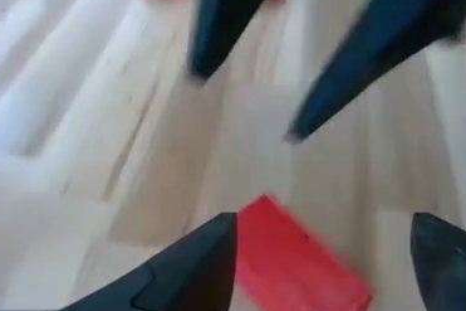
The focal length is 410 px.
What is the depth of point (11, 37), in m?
0.281
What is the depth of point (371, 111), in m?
0.248
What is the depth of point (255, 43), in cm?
28.8
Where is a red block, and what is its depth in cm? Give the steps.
Pixel: (309, 295)
Edge pixels: (264, 310), (322, 245)
Apparent size = √((322 - 264)² + (310 - 245)²) = 87 px
Actual size ≈ 3.2 cm
Distance from the camera = focal length × actual size / apparent size = 410 × 3.2 / 87 = 15.1 cm
